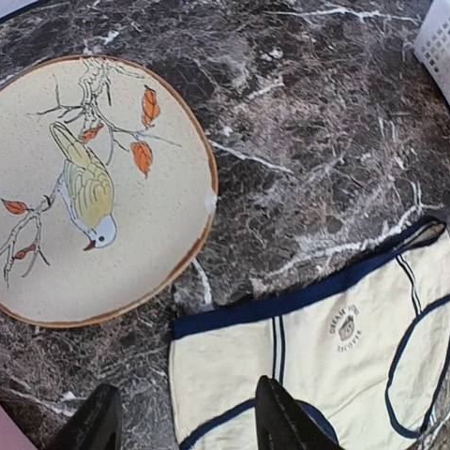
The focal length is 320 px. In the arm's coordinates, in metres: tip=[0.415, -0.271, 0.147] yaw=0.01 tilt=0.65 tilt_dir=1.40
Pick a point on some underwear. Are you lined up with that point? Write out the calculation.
Underwear: pixel (349, 337)
Spot straight below the gripper: (163, 343)
Gap right in the image: about 0.152 m
Gap up in the image: about -0.009 m
Image right, in the arm's axes = (cos(yaw), sin(yaw)) = (cos(0.01), sin(0.01)) = (1.000, 0.010)
Image up, in the arm's axes = (-sin(yaw), cos(yaw)) = (-0.010, 1.000)
Move = gap right * image right + gap up * image up = 0.152 * (1.000, 0.010) + (-0.009) * (-0.010, 1.000) = (0.152, -0.007) m
Goal = tip + move = (0.415, -0.271) + (0.152, -0.007) = (0.567, -0.278) m
Distance to move = sqrt(0.152^2 + (-0.007)^2) = 0.152 m
Lined up (within 0.02 m)? 0.152 >= 0.02, so no
